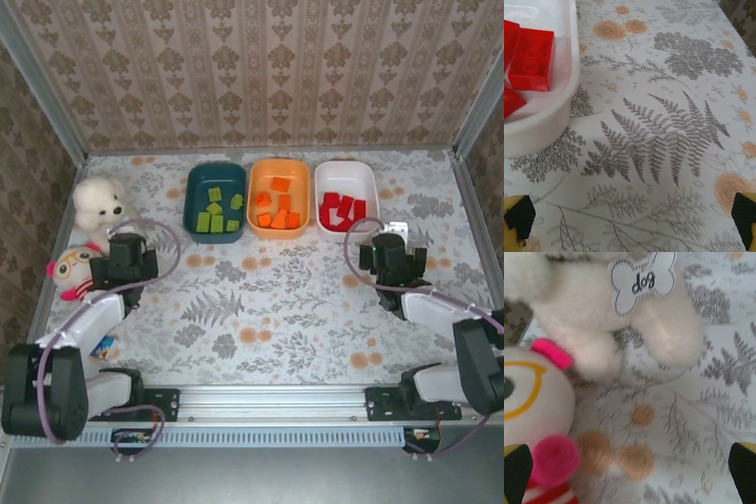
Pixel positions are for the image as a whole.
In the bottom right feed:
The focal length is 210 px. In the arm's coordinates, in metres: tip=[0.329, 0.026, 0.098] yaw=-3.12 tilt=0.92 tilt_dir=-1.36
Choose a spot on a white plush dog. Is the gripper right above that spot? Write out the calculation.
White plush dog: pixel (614, 320)
Where the gripper would land: (653, 462)
Error right in the picture: about -0.016 m
Error up in the picture: about 0.097 m
Picture right, in the arm's axes = (cos(yaw), sin(yaw)) = (cos(-3.12), sin(-3.12)) = (-1.000, -0.022)
Picture up, in the arm's axes = (-sin(yaw), cos(yaw)) = (0.022, -1.000)
Move = error right * picture right + error up * picture up = -0.016 * (-1.000, -0.022) + 0.097 * (0.022, -1.000) = (0.018, -0.097) m
New position = tip + move = (0.329, 0.026) + (0.018, -0.097) = (0.347, -0.071) m
Length of the move = sqrt(0.018^2 + (-0.097)^2) = 0.099 m
Lined up (within 0.02 m)? 0.099 >= 0.02, so no
